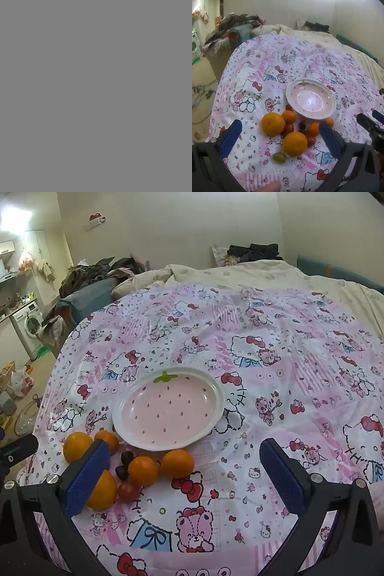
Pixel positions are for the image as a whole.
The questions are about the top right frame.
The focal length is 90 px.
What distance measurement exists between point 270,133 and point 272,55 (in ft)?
1.501

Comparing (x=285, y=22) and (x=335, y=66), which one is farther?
(x=285, y=22)

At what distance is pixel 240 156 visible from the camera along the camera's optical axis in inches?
6.39

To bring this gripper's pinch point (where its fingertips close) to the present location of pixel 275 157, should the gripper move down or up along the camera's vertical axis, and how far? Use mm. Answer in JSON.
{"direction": "down", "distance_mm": 110}

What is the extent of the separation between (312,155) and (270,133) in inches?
5.15

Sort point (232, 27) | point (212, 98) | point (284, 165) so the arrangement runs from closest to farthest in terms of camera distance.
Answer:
point (284, 165) < point (232, 27) < point (212, 98)

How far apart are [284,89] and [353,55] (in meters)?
0.994

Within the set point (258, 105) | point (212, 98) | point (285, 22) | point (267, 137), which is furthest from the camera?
point (285, 22)

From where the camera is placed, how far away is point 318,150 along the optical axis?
21.3cm

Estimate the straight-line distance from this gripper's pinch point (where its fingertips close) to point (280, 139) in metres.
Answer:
0.129

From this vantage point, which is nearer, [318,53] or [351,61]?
[318,53]

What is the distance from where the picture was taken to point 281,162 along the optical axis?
0.169 m

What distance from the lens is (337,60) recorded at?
2.041 ft

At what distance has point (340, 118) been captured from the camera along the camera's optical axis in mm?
285

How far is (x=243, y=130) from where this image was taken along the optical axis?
21.1 centimetres

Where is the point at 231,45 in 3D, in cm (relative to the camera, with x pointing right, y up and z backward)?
(-32.2, 29.8, -39.7)

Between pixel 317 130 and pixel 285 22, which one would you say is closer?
pixel 317 130

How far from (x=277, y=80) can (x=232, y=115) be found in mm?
224

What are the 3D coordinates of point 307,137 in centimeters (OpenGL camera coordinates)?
(5.6, -11.4, -23.1)

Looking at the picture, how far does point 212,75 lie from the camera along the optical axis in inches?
40.72

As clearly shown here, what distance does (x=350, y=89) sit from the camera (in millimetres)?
414

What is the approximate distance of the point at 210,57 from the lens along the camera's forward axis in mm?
538

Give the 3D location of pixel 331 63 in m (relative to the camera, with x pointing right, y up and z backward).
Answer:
(0.295, 0.215, -0.537)

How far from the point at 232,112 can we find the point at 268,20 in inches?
60.17

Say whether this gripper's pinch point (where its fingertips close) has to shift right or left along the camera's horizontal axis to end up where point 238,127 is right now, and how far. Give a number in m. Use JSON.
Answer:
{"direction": "left", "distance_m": 0.044}

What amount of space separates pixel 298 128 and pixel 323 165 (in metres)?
0.138

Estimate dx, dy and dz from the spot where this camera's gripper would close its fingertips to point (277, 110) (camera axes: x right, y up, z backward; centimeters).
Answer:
(-2.2, -1.3, -15.3)
